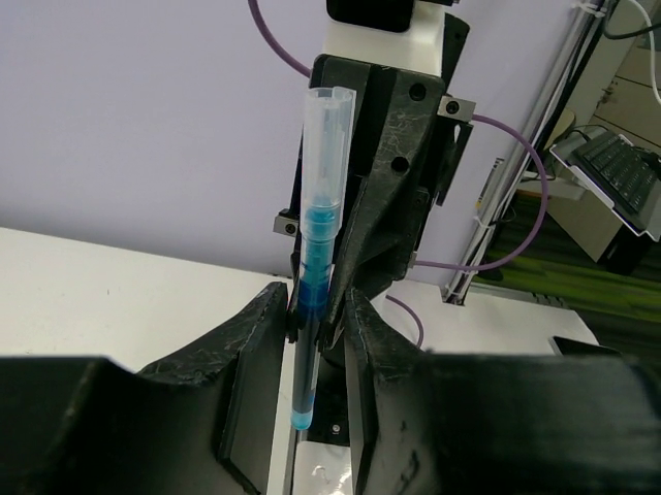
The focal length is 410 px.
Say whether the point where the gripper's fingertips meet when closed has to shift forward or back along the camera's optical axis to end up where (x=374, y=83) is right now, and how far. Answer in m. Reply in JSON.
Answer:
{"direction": "forward", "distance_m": 0.031}

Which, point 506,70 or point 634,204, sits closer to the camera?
point 634,204

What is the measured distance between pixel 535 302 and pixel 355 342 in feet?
3.083

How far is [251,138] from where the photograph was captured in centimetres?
69.8

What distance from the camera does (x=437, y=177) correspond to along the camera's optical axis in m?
0.206

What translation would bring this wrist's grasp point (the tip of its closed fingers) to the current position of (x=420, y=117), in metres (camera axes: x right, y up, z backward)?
(0.045, 0.074, -0.023)

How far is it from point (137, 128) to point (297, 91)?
285mm

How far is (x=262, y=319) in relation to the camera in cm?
10.8

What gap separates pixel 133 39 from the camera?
0.619 meters

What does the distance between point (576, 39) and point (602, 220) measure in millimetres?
3060

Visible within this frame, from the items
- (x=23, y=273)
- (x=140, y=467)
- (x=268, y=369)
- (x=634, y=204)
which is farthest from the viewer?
(x=23, y=273)

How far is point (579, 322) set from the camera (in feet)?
2.879

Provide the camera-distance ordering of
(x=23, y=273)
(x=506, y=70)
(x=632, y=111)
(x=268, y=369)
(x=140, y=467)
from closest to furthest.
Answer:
(x=140, y=467), (x=268, y=369), (x=506, y=70), (x=23, y=273), (x=632, y=111)

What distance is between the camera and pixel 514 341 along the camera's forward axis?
77.7cm

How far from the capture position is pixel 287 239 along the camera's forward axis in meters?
0.806

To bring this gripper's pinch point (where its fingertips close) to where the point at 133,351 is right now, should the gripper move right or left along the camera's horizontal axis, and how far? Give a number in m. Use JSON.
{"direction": "left", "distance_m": 0.280}

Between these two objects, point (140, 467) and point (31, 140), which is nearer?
point (140, 467)

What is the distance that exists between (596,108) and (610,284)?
4.642 feet

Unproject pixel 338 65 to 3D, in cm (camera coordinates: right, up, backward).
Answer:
(0.3, 8.2, -17.8)

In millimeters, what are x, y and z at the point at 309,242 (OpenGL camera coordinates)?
(-6, 2, -116)

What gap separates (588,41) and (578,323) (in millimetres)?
573

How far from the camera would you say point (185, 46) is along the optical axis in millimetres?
622

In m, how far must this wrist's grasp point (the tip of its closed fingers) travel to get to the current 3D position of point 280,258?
0.686

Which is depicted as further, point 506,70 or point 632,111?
point 632,111

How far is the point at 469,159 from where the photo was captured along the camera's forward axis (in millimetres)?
711

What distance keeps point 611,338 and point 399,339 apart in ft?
9.070

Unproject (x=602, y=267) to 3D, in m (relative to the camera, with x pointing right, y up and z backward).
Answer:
(2.069, -0.125, -3.053)
